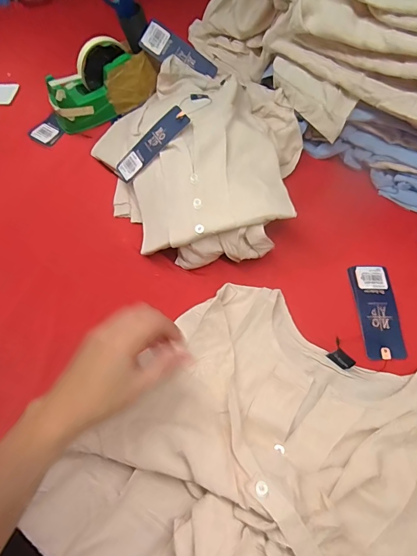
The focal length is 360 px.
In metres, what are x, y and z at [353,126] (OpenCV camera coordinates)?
(0.203, -0.211, 0.507)

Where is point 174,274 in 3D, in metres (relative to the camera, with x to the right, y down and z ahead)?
(-0.044, -0.004, 0.473)

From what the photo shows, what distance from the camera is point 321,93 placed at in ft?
1.58

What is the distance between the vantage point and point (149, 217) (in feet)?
1.57

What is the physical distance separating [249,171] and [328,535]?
1.277 feet

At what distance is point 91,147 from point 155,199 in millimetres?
198

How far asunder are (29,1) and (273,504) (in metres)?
0.99

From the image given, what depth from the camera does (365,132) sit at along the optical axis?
0.50m

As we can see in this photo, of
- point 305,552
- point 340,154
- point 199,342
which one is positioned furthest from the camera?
point 340,154

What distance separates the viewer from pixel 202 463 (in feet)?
1.14

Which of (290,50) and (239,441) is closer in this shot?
(239,441)

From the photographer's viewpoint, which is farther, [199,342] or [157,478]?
[199,342]

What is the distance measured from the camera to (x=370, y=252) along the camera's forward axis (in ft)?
1.56

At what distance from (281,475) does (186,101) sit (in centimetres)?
48.0

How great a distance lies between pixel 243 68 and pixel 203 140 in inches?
9.50

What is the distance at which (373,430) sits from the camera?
1.223 feet

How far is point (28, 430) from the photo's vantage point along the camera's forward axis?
0.29 metres

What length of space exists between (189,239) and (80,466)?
26.9 centimetres

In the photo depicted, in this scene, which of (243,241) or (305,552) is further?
(243,241)

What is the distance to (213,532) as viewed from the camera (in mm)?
309

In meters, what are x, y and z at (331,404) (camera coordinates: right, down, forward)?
(0.132, 0.136, 0.392)

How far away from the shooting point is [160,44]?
1.835 ft

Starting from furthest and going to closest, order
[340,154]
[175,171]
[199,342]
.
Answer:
[340,154]
[175,171]
[199,342]
